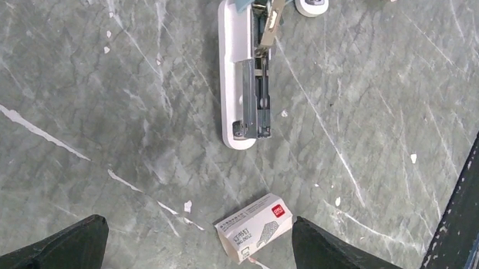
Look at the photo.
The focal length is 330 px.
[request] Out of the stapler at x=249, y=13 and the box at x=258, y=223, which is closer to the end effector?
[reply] The box.
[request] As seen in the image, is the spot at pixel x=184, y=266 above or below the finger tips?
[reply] Below.
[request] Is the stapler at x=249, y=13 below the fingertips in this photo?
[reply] No.
